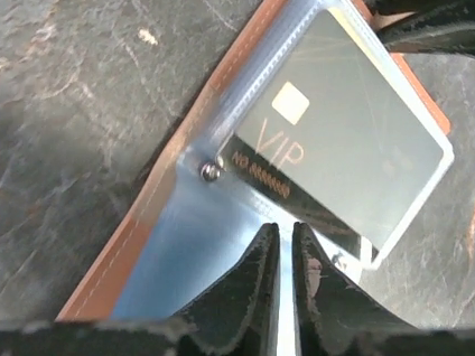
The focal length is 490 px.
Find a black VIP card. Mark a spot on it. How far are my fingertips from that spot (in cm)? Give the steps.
Where the fingertips would meet: at (284, 234), depth: about 14.9 cm
Black VIP card: at (331, 149), depth: about 15.5 cm
Ahead = object depth - fingertip depth = 15.5 - 14.9 = 0.6 cm
Right of the fingertips: about 1.5 cm
Down from the fingertips: about -2.6 cm
Distance = sqrt(ahead^2 + right^2 + down^2) = sqrt(0.6^2 + 1.5^2 + (-2.6)^2) = 3.1 cm
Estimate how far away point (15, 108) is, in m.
0.112
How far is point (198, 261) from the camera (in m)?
0.149
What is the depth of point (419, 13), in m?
0.148
